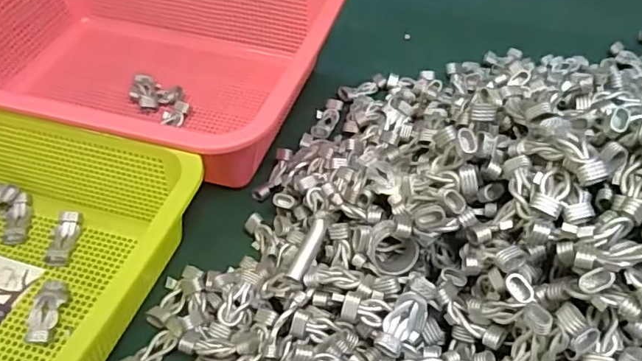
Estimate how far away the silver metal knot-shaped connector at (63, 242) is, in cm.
38.2
